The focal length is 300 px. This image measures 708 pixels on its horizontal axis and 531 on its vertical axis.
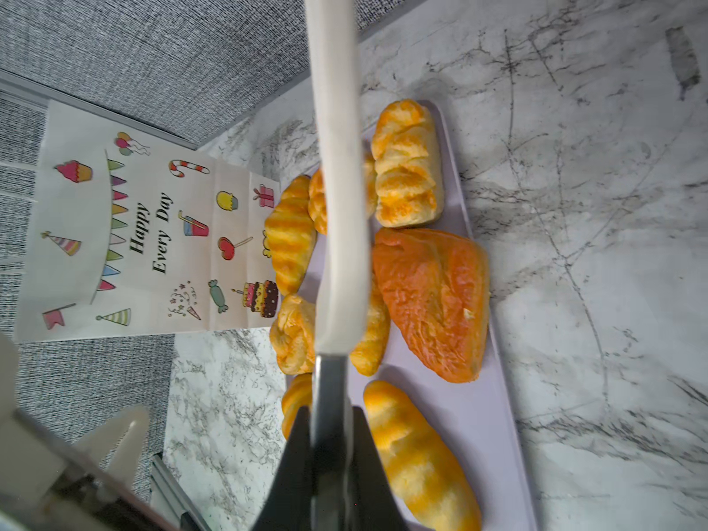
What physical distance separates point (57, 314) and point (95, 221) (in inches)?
3.41

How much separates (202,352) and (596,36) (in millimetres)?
688

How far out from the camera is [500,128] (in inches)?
10.30

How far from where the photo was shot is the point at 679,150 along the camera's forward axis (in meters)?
0.195

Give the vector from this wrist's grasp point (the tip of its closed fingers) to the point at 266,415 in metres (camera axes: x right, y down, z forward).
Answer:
(-0.124, 0.160, 0.343)

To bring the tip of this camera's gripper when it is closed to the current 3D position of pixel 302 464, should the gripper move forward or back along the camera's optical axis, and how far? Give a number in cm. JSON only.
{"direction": "back", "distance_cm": 2.8}

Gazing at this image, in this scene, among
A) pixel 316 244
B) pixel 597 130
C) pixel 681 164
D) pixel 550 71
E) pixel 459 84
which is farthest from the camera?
pixel 316 244

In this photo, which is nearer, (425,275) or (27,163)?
(425,275)

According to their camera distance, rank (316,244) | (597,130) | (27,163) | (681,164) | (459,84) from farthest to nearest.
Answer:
(27,163), (316,244), (459,84), (597,130), (681,164)

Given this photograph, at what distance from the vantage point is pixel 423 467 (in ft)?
0.817

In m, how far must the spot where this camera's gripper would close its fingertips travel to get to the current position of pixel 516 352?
0.198

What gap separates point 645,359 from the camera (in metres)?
0.198

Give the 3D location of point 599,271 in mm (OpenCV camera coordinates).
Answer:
(166, 3, 214)

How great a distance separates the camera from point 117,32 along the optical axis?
0.425 metres

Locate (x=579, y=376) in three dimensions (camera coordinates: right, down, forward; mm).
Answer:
(153, 71, 217)

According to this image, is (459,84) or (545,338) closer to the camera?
(545,338)

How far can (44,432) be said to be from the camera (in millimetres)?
72

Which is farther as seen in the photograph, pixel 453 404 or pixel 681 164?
pixel 453 404

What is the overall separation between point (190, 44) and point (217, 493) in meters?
0.701

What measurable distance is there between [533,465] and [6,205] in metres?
0.889

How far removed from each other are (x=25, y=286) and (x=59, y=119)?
15.0 cm

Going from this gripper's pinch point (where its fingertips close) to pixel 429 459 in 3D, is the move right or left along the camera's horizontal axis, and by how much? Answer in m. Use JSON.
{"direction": "right", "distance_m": 0.068}

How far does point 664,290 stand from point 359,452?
0.734 feet

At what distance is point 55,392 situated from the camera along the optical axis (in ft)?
1.926

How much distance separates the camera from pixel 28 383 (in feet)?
1.825

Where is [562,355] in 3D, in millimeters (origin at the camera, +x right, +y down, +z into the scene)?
(147, 60, 224)

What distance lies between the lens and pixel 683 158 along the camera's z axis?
0.635 ft
